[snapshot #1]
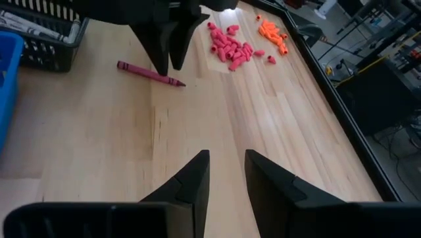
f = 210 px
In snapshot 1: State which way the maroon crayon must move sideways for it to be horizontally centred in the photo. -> right
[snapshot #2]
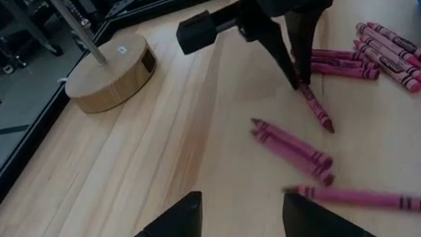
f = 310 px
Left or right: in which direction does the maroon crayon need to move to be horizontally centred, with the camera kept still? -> left
